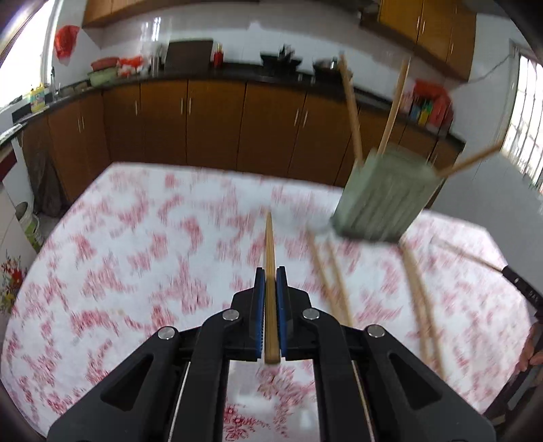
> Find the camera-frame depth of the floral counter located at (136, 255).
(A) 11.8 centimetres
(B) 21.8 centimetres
(B) 21.8 centimetres
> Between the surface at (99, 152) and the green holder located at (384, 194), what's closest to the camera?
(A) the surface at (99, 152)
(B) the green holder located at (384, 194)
(B) the green holder located at (384, 194)
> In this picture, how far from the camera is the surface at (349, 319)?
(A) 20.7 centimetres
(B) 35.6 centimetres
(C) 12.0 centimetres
(A) 20.7 centimetres
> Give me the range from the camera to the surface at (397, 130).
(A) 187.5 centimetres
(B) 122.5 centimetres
(B) 122.5 centimetres
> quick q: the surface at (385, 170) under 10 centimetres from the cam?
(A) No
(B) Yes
(A) No
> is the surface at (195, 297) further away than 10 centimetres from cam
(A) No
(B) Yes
(B) Yes
